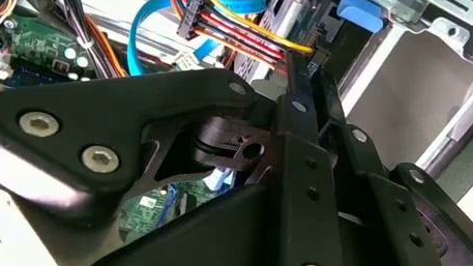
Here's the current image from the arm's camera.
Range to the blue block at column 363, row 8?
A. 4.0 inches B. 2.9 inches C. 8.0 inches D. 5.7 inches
D. 5.7 inches

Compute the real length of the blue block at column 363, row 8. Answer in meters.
0.018 meters

